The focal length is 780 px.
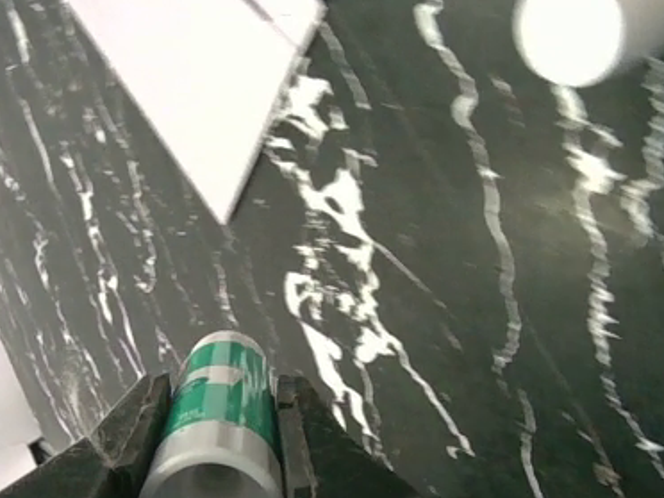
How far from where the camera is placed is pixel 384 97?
0.707 feet

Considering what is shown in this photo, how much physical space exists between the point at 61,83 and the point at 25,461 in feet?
1.891

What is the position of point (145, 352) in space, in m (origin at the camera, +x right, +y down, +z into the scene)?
(-0.108, 0.060, 0.438)

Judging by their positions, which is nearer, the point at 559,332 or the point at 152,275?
the point at 559,332

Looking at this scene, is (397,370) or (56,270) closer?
(397,370)

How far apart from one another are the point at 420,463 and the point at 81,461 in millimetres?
189

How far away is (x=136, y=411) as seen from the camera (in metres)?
0.117

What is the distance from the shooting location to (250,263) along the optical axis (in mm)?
305

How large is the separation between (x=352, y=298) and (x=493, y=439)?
64 mm

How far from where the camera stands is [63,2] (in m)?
0.347

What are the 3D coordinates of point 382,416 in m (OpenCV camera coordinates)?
(0.018, 0.060, 0.274)

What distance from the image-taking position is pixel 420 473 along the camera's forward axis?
0.881 ft

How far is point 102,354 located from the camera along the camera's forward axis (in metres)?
0.501

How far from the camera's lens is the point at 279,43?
0.782 feet

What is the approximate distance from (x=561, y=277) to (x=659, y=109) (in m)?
0.048

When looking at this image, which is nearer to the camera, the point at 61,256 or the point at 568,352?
the point at 568,352

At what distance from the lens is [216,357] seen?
0.480 ft

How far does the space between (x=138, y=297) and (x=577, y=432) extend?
267 millimetres

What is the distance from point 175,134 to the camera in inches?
12.19

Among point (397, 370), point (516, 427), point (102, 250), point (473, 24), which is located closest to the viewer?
point (473, 24)

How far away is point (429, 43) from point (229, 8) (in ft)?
0.265

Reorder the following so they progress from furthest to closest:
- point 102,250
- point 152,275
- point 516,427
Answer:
point 102,250 → point 152,275 → point 516,427

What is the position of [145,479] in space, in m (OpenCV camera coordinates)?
(-0.026, 0.032, 0.103)
